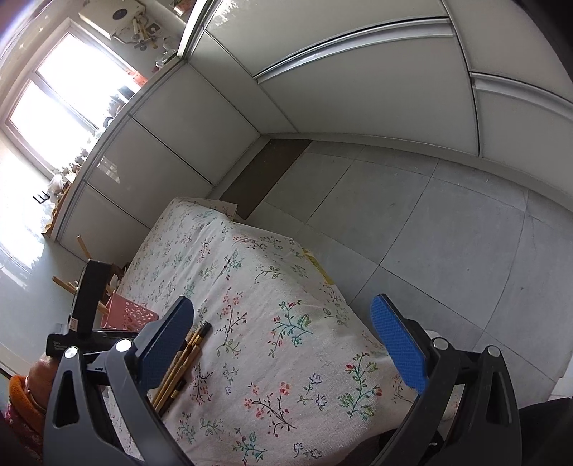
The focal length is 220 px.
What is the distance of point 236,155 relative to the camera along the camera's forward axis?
1111 millimetres

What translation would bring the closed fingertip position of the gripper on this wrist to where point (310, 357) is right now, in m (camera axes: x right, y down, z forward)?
(0.019, 0.051, 0.015)

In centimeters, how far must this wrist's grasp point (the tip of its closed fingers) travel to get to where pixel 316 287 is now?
14.5

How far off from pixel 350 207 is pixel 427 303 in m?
0.34

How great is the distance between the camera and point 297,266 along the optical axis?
300mm

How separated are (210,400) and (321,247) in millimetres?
479

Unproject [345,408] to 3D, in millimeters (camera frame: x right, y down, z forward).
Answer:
(40, 110, 108)

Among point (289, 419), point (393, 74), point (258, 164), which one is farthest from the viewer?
point (258, 164)

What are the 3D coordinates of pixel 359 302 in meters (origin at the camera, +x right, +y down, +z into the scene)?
(0.169, 0.143, 0.450)

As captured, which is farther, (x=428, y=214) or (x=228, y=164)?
(x=228, y=164)

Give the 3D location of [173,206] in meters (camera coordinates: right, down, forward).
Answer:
(-0.334, -0.094, 0.610)

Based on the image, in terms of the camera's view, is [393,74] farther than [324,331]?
Yes

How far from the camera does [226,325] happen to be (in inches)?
8.57

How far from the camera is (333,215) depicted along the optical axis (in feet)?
2.04

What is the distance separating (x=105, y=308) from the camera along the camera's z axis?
29.2 cm

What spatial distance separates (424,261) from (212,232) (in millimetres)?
423

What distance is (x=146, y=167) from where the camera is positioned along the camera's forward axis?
87.8cm

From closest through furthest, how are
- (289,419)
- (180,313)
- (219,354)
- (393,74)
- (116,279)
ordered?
1. (180,313)
2. (289,419)
3. (219,354)
4. (393,74)
5. (116,279)

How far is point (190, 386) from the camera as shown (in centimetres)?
20.2

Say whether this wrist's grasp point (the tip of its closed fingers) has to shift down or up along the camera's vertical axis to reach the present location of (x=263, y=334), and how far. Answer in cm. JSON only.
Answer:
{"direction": "down", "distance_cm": 4.9}

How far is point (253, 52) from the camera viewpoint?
0.51 metres

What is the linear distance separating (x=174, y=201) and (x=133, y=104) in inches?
24.63

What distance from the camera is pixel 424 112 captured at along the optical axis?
351 millimetres

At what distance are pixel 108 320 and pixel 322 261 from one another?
0.50m

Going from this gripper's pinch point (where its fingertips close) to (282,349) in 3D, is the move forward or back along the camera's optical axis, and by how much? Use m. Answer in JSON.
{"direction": "forward", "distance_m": 0.033}

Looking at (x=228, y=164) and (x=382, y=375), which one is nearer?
(x=382, y=375)

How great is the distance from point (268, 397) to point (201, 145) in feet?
3.62
